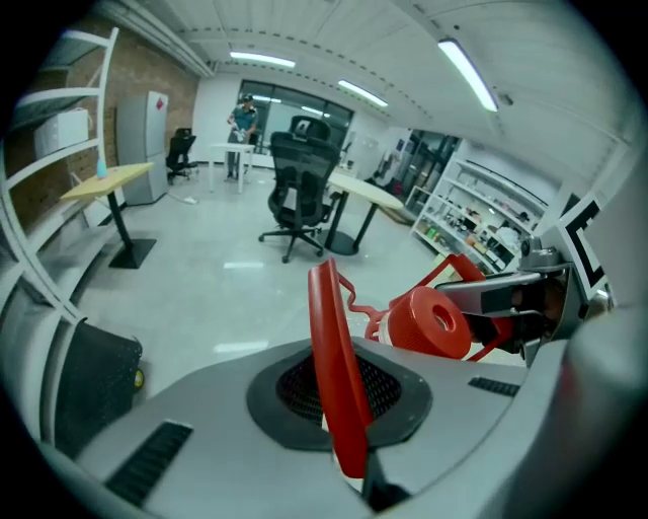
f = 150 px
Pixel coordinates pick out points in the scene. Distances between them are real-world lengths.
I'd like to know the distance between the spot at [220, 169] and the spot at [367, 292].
4.47m.
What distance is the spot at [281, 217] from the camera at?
1.17m.
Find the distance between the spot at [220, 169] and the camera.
3.12m.
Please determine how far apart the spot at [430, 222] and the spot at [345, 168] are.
2.21m.
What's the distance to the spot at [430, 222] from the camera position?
3.05m.
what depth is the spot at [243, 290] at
1.01m.
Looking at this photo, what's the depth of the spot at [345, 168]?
2.91m.
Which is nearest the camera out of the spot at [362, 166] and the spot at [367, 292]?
The spot at [367, 292].
